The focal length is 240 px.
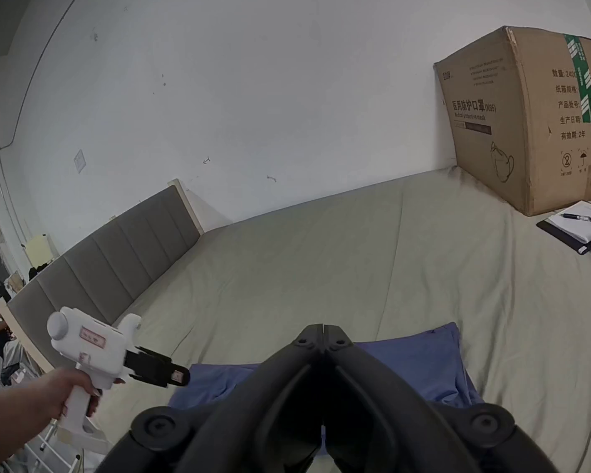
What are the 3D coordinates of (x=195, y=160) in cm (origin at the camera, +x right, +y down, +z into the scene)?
(-58.9, -43.2, 126.5)

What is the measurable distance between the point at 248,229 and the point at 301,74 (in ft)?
2.570

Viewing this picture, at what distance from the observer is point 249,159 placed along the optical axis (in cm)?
118.8

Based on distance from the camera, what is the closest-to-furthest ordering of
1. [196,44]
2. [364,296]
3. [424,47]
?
[364,296] < [424,47] < [196,44]

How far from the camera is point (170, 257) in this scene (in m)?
1.174

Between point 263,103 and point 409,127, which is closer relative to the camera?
point 409,127

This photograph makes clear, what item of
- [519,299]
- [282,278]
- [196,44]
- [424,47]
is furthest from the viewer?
[196,44]

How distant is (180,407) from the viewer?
1.129 feet

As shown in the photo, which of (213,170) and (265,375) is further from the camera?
(213,170)

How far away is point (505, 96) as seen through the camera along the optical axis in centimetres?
36.8

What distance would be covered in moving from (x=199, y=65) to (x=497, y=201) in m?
1.463

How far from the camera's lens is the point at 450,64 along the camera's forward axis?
0.602 m

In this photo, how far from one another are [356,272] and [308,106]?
2.715 feet

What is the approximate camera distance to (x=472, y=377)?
22.2 centimetres

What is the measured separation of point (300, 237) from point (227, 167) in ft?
2.221

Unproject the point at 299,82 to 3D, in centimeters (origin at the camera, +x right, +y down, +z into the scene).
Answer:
(0.4, -70.7, 94.2)

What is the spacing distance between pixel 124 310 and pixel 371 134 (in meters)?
1.369

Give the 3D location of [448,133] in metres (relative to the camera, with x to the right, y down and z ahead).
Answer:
(0.708, -0.483, 0.876)

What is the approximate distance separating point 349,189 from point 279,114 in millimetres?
514

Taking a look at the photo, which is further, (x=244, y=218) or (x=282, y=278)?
(x=244, y=218)

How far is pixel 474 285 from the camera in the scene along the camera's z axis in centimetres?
35.1

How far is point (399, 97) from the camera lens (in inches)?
34.07

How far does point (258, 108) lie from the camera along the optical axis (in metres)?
1.045
